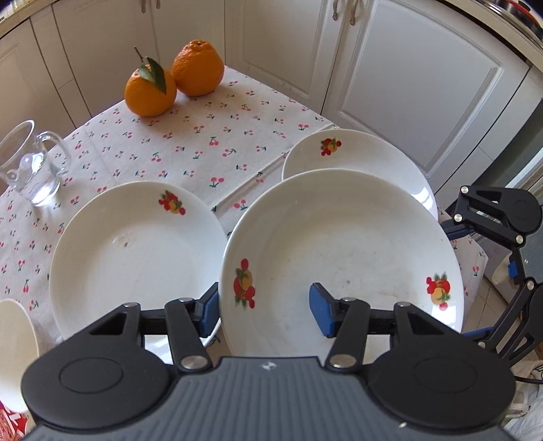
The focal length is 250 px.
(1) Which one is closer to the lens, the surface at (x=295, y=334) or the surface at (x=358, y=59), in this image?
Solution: the surface at (x=295, y=334)
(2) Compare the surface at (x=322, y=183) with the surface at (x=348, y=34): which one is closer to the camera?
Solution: the surface at (x=322, y=183)
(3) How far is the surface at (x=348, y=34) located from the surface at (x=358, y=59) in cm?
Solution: approx. 10.0 centimetres
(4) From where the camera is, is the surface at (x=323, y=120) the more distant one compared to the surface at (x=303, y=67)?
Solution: no
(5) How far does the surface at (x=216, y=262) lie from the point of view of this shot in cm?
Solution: approx. 21.4 centimetres
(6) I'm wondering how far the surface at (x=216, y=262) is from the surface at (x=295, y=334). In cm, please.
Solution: approx. 10.0 centimetres
